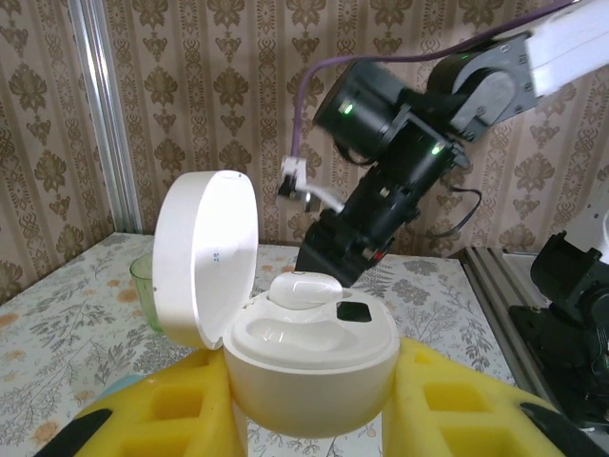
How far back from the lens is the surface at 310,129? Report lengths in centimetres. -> 69.8
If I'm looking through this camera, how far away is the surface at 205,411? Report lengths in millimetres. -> 63
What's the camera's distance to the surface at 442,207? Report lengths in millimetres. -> 719
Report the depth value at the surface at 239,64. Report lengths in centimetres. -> 67.3
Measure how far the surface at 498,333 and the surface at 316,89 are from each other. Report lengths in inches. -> 19.4
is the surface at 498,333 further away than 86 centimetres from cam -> No
